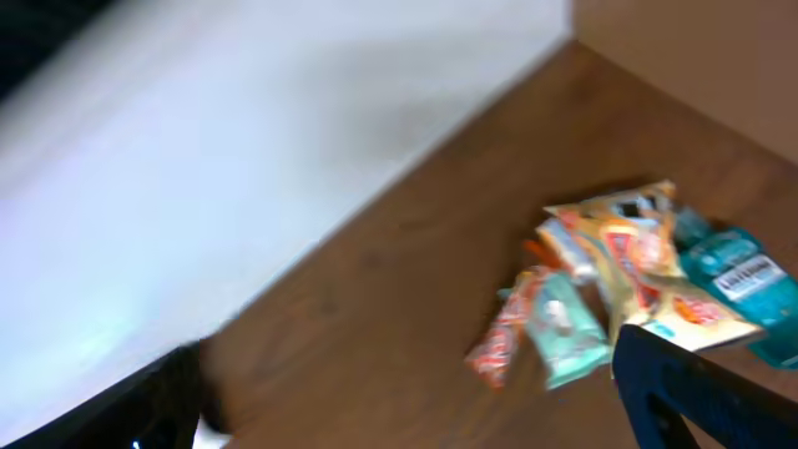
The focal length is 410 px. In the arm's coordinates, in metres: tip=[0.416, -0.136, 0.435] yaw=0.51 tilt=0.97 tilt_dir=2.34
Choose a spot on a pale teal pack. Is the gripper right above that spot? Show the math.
Pale teal pack: pixel (564, 329)
Spot straight below the gripper: (533, 424)
Error right in the image ~ 0.049 m
Error up in the image ~ 0.096 m
Image right, in the arm's axes = (cos(yaw), sin(yaw)) = (cos(0.51), sin(0.51)) = (0.873, 0.488)
Image up, in the arm's axes = (-sin(yaw), cos(yaw)) = (-0.488, 0.873)
Move = error right * image right + error up * image up = 0.049 * (0.873, 0.488) + 0.096 * (-0.488, 0.873) = (-0.004, 0.108) m
New position = tip + move = (0.416, -0.136) + (-0.004, 0.108) = (0.412, -0.028) m
Distance to move = sqrt((-0.004)**2 + 0.108**2) = 0.108 m
Lined up (within 0.02 m)? 0.108 >= 0.02, so no
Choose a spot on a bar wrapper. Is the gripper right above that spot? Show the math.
Bar wrapper: pixel (491, 356)
Spot straight below the gripper: (533, 424)
Error right in the image ~ -0.039 m
Error up in the image ~ 0.077 m
Image right, in the arm's axes = (cos(yaw), sin(yaw)) = (cos(0.51), sin(0.51)) = (0.873, 0.488)
Image up, in the arm's axes = (-sin(yaw), cos(yaw)) = (-0.488, 0.873)
Move = error right * image right + error up * image up = -0.039 * (0.873, 0.488) + 0.077 * (-0.488, 0.873) = (-0.072, 0.048) m
New position = tip + move = (0.416, -0.136) + (-0.072, 0.048) = (0.344, -0.088) m
Distance to move = sqrt((-0.072)**2 + 0.048**2) = 0.087 m
Lined up (within 0.02 m)? 0.087 >= 0.02, so no
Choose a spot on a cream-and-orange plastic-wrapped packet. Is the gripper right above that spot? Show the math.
Cream-and-orange plastic-wrapped packet: pixel (619, 223)
Spot straight below the gripper: (533, 424)
Error right in the image ~ 0.128 m
Error up in the image ~ 0.201 m
Image right, in the arm's axes = (cos(yaw), sin(yaw)) = (cos(0.51), sin(0.51)) = (0.873, 0.488)
Image up, in the arm's axes = (-sin(yaw), cos(yaw)) = (-0.488, 0.873)
Move = error right * image right + error up * image up = 0.128 * (0.873, 0.488) + 0.201 * (-0.488, 0.873) = (0.014, 0.238) m
New position = tip + move = (0.416, -0.136) + (0.014, 0.238) = (0.430, 0.102) m
Distance to move = sqrt(0.014**2 + 0.238**2) = 0.238 m
Lined up (within 0.02 m)? 0.238 >= 0.02, so no
